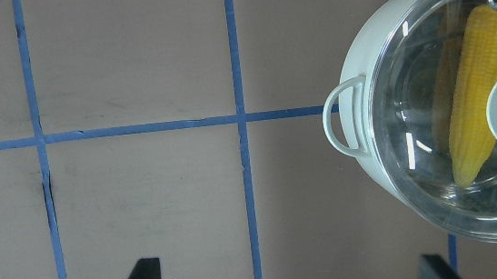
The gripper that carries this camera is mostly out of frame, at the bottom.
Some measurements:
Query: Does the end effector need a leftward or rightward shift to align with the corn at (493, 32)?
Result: right
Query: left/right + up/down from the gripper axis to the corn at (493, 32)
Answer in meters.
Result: 0.210 right / 0.110 up
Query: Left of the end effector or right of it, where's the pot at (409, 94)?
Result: right
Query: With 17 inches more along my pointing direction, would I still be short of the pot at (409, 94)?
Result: No.
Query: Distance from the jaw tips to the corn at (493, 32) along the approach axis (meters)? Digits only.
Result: 0.240
